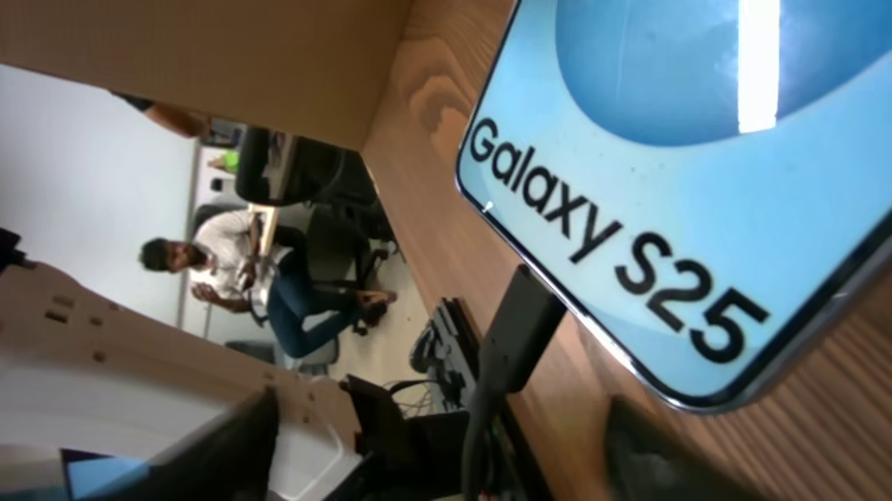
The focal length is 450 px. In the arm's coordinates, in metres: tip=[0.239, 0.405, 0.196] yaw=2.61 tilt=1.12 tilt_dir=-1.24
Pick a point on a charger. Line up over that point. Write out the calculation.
Charger: pixel (509, 341)
Going straight down, the gripper lands at: (830, 375)
Gap right in the image ≈ 0.018 m, after correcting for the viewing angle (in raw pixels, the point is left of the landing spot)
Gap up in the image ≈ 0.015 m
Image right, in the arm's axes = (cos(yaw), sin(yaw)) = (cos(2.61), sin(2.61)) = (-0.862, 0.507)
Image up, in the arm's axes = (-sin(yaw), cos(yaw)) = (-0.507, -0.862)
Move = gap right × image right + gap up × image up = 0.018 × (-0.862, 0.507) + 0.015 × (-0.507, -0.862) = (-0.023, -0.004) m
Target = tip + move = (0.239, 0.405) + (-0.023, -0.004) = (0.216, 0.401) m
Distance to move = √((-0.023)² + (-0.004)²) = 0.023 m
Lined up to begin with (within 0.02 m)? 0.023 ≥ 0.02, so no
